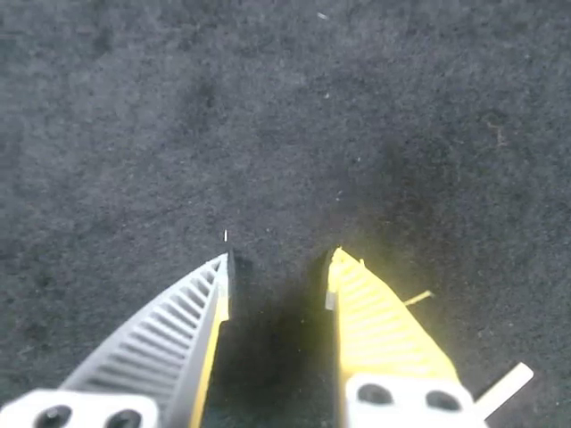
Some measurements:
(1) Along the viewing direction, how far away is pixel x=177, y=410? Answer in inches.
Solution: 3.0 inches.
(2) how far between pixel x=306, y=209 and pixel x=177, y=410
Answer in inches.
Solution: 2.6 inches.
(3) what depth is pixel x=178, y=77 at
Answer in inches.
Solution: 4.3 inches.
